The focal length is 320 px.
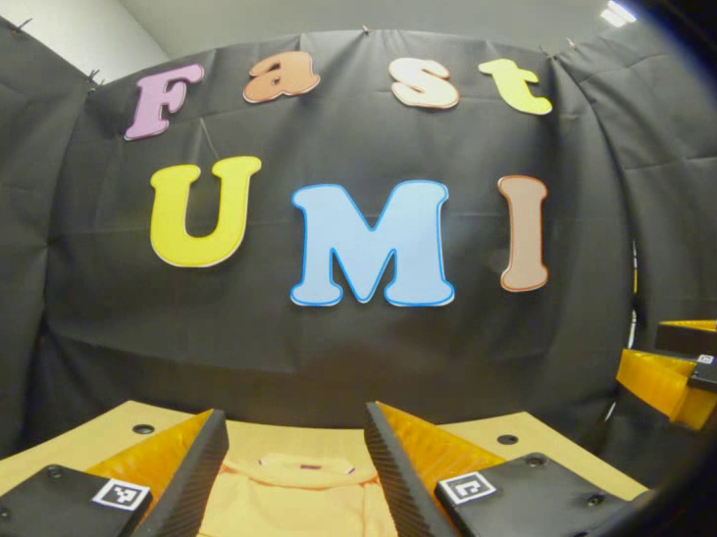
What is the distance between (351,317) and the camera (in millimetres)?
763

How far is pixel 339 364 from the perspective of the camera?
744mm

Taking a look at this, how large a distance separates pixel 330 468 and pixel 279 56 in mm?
1417

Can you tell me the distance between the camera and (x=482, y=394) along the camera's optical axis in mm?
762

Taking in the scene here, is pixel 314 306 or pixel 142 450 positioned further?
pixel 314 306

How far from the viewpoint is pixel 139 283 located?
0.739 metres

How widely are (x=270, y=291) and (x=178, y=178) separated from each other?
1.634 ft

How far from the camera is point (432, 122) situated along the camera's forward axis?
0.850 metres

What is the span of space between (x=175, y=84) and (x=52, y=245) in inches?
34.25

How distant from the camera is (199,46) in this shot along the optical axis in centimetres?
188.0

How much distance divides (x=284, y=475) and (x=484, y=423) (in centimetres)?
54.8

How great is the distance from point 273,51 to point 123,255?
1009 millimetres

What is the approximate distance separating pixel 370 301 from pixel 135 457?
70.6 cm

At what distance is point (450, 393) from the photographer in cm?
75.5

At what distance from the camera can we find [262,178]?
2.658 feet

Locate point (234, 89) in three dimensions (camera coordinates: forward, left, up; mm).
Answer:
(861, 389, 714)

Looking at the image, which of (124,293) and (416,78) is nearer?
(124,293)

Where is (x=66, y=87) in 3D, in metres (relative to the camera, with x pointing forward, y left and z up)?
(0.725, 1.292, 1.020)

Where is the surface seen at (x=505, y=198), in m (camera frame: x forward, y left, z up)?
(0.821, -0.436, 0.225)

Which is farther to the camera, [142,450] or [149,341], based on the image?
[149,341]

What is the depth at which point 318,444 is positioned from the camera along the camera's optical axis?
0.626 meters
